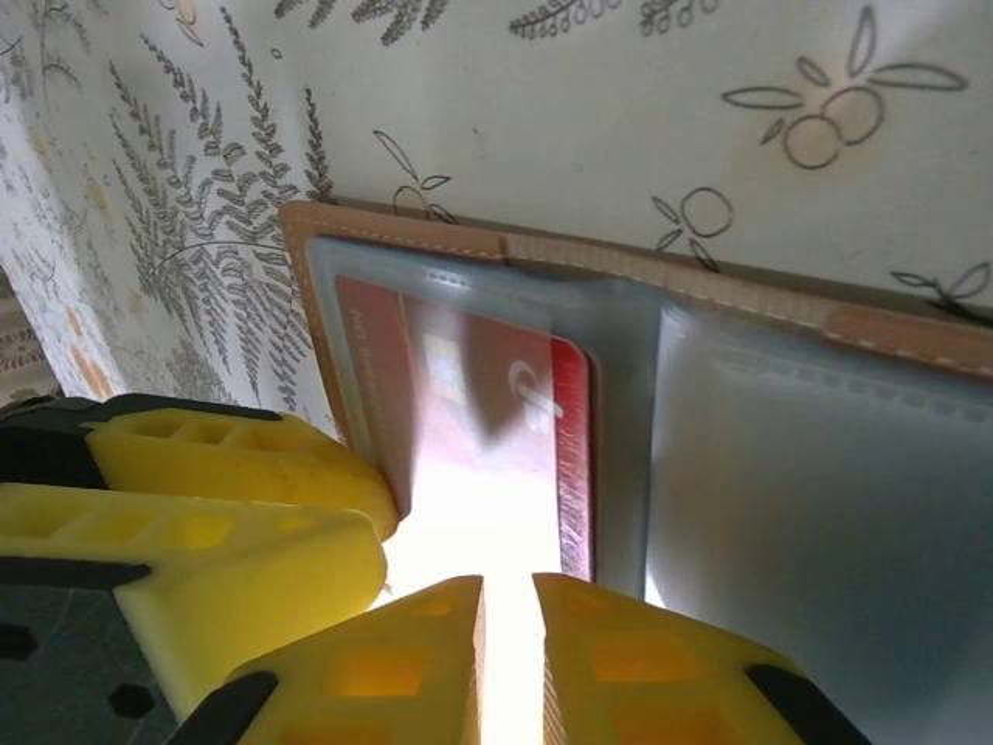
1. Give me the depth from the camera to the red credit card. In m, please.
0.103 m
